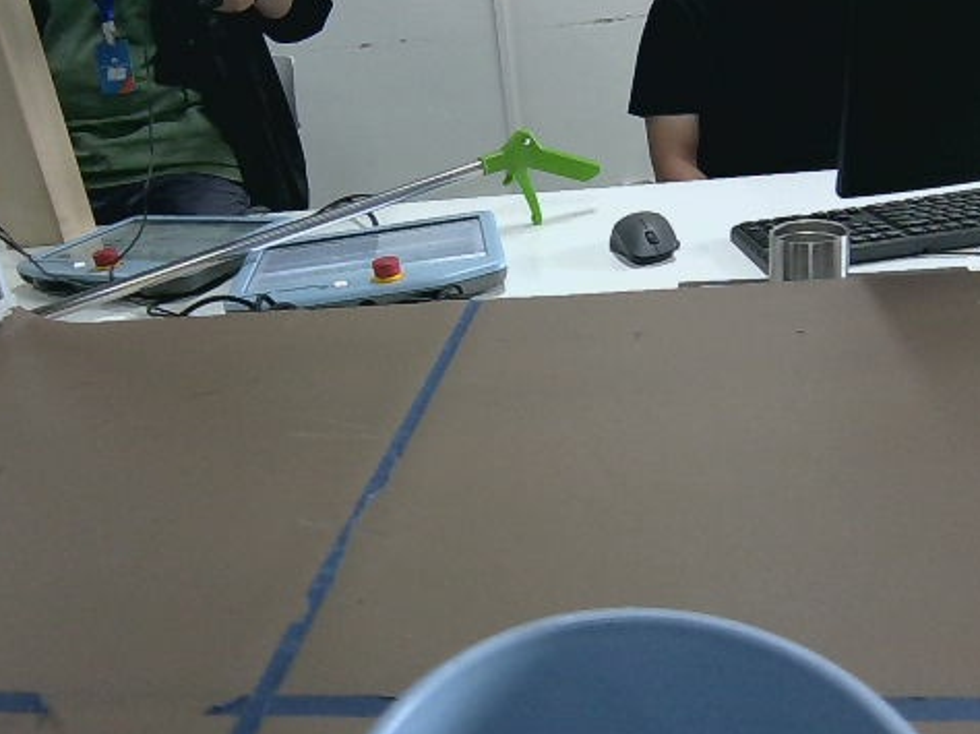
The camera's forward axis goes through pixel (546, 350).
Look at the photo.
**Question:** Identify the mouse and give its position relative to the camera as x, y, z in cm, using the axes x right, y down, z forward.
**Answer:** [11.2, -12.5, 105.0]

